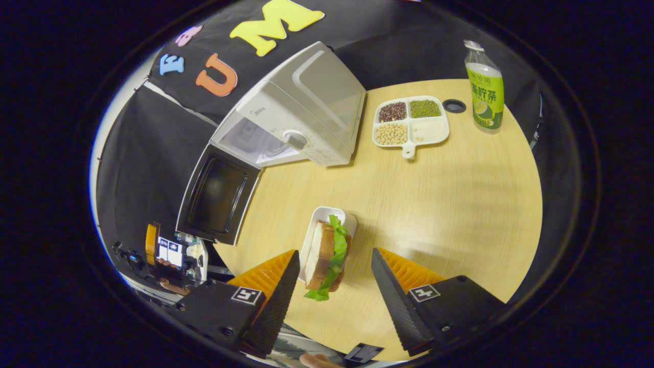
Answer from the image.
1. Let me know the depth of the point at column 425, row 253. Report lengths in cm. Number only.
18.6
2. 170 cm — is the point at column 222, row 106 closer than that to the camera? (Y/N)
Y
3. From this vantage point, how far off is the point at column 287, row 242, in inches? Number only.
14.3
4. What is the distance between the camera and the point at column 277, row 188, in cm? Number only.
48.3
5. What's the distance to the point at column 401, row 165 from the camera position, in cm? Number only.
27.0
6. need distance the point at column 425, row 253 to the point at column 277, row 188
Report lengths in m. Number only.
0.429
